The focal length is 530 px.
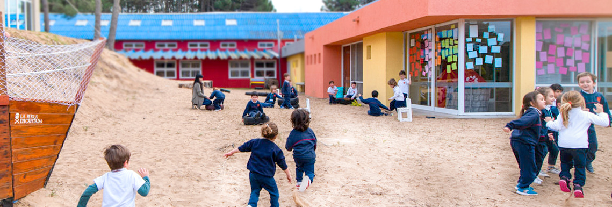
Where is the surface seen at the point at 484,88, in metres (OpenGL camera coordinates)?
(3.78, 0.32, -11.12)

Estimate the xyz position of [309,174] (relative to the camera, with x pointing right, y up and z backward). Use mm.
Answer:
(42, -789, -5836)

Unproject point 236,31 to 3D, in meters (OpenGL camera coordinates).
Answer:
(-4.14, 4.27, -31.39)

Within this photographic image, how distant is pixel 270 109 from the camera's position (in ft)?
41.4

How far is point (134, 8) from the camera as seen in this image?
22.0 m

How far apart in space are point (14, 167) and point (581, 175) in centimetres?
593

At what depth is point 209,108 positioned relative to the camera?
12.3m

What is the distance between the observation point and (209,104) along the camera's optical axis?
40.5 ft

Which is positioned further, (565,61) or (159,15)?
(159,15)

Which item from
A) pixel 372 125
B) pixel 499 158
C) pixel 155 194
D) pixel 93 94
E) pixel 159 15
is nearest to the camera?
pixel 155 194

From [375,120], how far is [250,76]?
20602 mm

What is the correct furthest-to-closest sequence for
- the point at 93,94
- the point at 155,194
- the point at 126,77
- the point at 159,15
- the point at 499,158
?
1. the point at 159,15
2. the point at 126,77
3. the point at 93,94
4. the point at 499,158
5. the point at 155,194

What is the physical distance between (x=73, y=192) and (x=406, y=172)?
414 cm

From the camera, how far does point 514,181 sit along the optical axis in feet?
21.9

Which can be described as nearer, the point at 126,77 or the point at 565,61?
the point at 565,61

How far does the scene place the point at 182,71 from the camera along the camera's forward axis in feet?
100

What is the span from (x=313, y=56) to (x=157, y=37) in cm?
1405

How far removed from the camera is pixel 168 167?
7.17m

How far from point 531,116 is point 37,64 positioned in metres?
10.0

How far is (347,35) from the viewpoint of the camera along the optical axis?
1563 cm

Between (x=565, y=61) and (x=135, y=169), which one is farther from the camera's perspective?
(x=565, y=61)

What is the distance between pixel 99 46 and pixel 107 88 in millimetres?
1663

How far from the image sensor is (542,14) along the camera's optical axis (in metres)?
10.6
